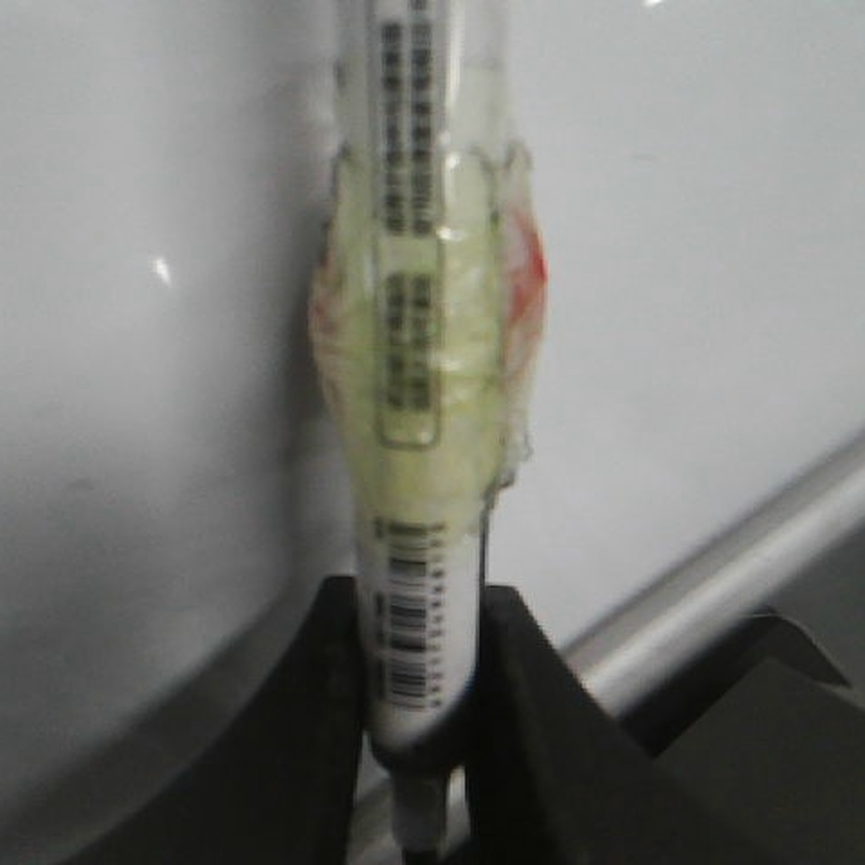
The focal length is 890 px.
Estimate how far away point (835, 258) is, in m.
0.149
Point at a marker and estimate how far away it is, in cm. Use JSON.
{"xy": [427, 305], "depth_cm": 7.9}
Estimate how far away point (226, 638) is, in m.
0.126
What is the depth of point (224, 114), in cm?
10.3
